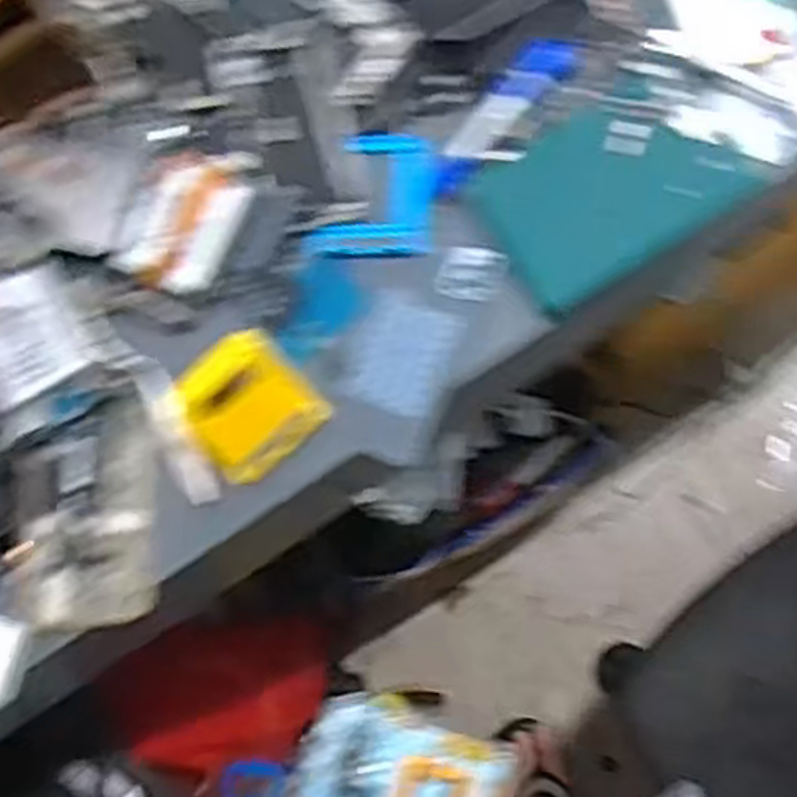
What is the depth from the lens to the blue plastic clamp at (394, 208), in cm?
71.5
